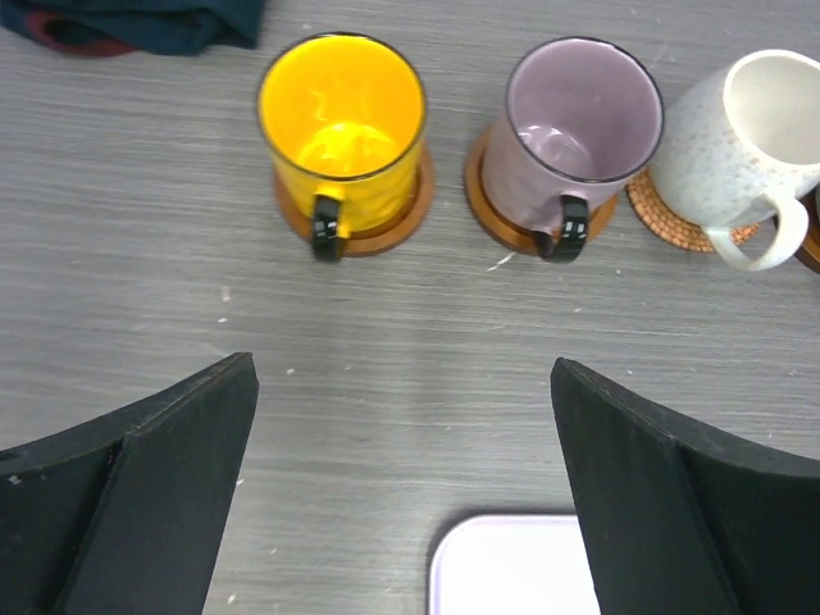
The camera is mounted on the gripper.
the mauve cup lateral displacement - Right: 4.6 inches.
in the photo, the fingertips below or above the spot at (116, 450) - Above.
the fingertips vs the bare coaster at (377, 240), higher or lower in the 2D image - Lower.
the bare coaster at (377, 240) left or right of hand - Left.
